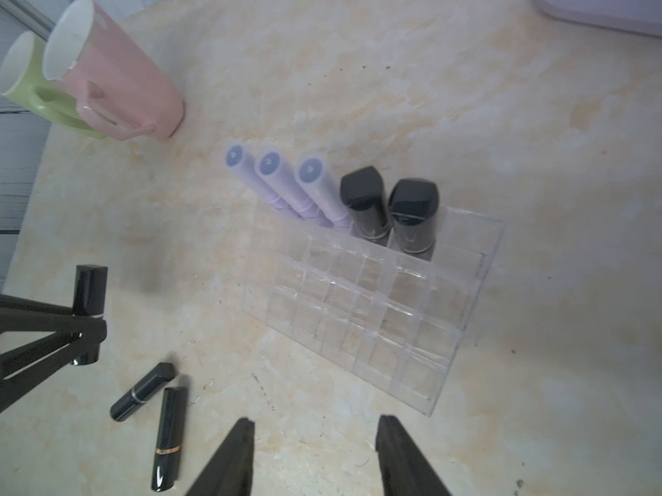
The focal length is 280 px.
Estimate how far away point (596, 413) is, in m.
0.15
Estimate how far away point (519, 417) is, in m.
0.16
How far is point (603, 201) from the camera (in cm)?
16.5
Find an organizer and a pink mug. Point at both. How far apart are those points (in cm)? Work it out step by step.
Organizer: pixel (372, 326), depth ≈ 20.6 cm
Pink mug: pixel (119, 77), depth ≈ 26.8 cm
Difference in the image plane ≈ 31.3 cm
Depth difference = 26.8 − 20.6 = 6.2 cm
Total distance = √(difference in the image plane² + depth difference²) = √(31.3² + 6.2²) = 31.9 cm
